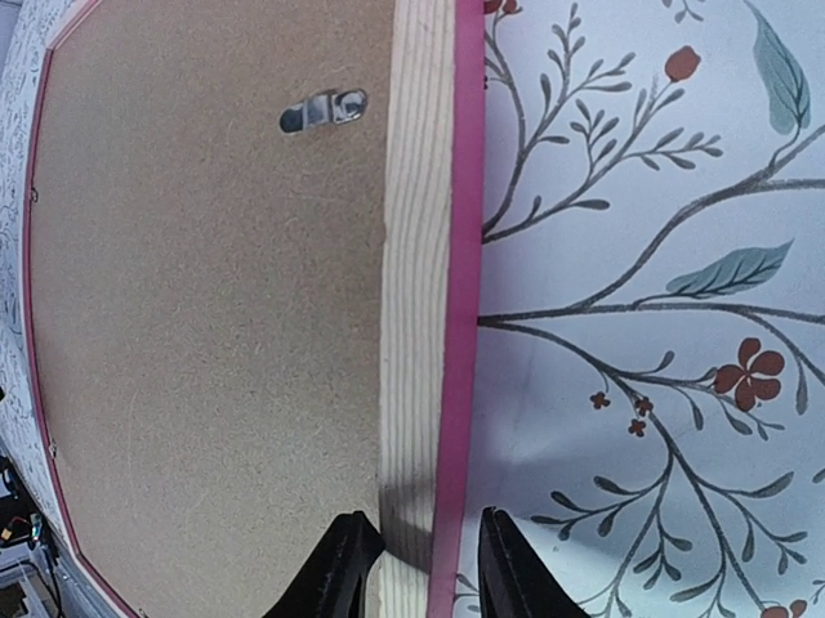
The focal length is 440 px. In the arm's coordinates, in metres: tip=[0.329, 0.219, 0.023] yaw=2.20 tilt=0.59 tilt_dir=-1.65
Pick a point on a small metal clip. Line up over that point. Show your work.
Small metal clip: pixel (337, 108)
Where the gripper would land: (420, 532)
Error right in the image ≈ -0.023 m
Error up in the image ≈ 0.102 m
Image right, in the arm's axes = (cos(yaw), sin(yaw)) = (cos(2.20), sin(2.20)) = (-0.589, 0.808)
Image up, in the arm's axes = (-sin(yaw), cos(yaw)) = (-0.808, -0.589)
Move = error right × image right + error up × image up = -0.023 × (-0.589, 0.808) + 0.102 × (-0.808, -0.589) = (-0.069, -0.079) m
Goal = tip + move = (0.329, 0.219) + (-0.069, -0.079) = (0.260, 0.140) m
Length of the move = √((-0.069)² + (-0.079)²) = 0.105 m
Lined up before the move (within 0.02 m)? 0.105 ≥ 0.02, so no
